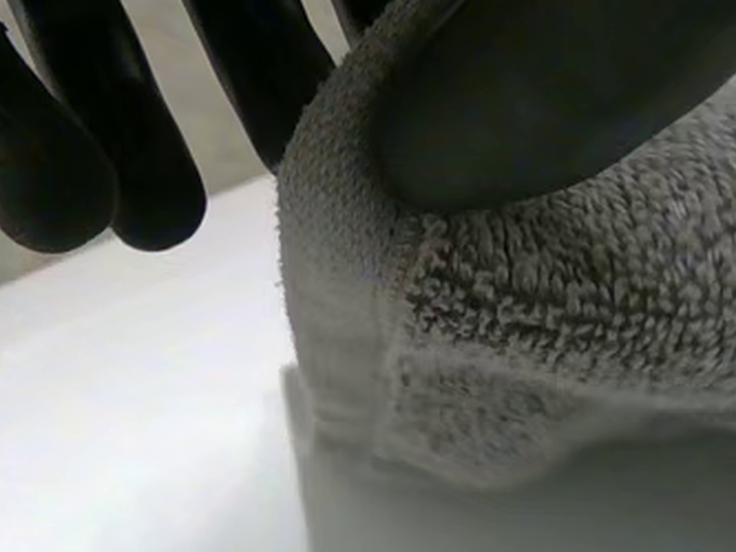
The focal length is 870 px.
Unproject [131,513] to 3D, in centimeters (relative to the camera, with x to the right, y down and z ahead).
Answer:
(-10.9, 10.9, 39.2)

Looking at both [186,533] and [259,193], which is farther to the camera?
[259,193]

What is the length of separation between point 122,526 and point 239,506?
2.30 inches

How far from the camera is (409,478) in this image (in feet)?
1.15

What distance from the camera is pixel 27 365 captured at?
1.892 feet

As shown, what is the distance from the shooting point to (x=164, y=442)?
17.17 inches

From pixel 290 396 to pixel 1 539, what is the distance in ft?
0.51

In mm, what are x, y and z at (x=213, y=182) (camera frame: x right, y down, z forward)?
(-139, -84, 769)

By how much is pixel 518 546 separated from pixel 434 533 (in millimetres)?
32

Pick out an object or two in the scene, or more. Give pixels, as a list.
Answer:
- towel [586, 290]

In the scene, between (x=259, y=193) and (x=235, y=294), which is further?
(x=259, y=193)

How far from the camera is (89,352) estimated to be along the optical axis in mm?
560

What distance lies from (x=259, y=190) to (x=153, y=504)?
395 mm

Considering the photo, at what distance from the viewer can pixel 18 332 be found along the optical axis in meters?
0.64

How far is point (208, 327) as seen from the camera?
535mm

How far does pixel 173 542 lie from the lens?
36.5 centimetres

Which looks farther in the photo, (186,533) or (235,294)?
(235,294)

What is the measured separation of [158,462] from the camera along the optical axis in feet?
1.38
